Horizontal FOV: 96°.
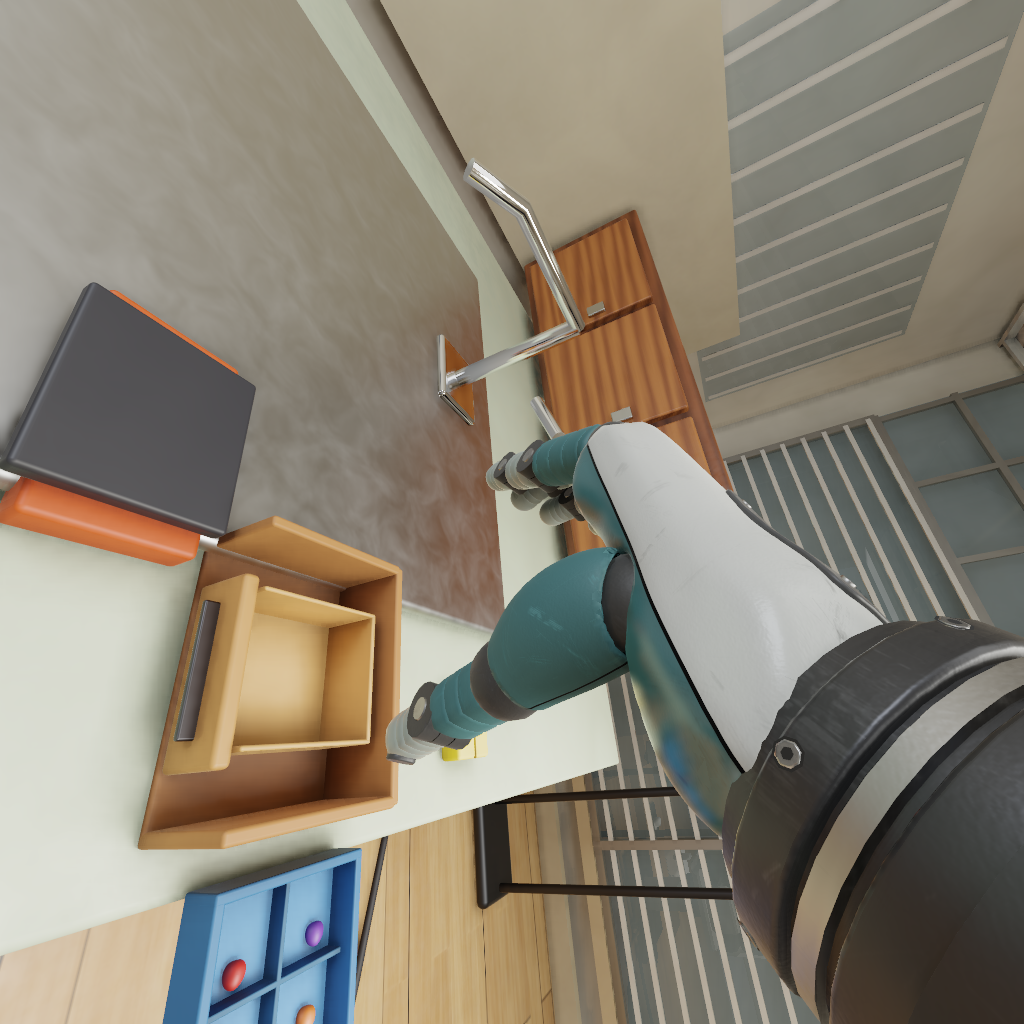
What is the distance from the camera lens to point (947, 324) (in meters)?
2.512

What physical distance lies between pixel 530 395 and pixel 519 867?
2385 millimetres

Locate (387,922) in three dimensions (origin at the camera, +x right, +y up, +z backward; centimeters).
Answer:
(-42.5, -140.0, -157.6)

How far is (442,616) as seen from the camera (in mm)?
681

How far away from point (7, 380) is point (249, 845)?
0.380m

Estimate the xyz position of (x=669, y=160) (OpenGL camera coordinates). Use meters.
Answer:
(0.540, 1.204, -1.582)

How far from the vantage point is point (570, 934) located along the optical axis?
243.5cm

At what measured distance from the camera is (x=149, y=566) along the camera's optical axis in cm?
36.3

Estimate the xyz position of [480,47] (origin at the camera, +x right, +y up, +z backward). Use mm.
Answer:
(-88, 1292, -1284)

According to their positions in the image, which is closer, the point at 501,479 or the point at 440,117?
the point at 501,479

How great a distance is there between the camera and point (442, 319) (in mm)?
983

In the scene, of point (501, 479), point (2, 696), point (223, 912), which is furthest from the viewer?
point (223, 912)

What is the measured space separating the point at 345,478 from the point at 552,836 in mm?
2810

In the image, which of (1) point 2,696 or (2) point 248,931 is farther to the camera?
(2) point 248,931

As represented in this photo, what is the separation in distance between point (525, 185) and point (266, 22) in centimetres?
109.5

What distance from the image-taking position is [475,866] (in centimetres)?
205.9

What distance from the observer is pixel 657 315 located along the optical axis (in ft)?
4.747

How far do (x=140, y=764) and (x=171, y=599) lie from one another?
117mm

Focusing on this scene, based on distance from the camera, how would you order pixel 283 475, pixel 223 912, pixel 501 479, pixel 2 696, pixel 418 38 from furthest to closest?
pixel 418 38, pixel 283 475, pixel 223 912, pixel 2 696, pixel 501 479

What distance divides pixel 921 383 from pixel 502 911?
11.989ft

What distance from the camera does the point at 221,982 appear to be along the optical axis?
32.5 centimetres

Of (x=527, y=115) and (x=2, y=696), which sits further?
(x=527, y=115)

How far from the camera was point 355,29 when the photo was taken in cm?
103.9
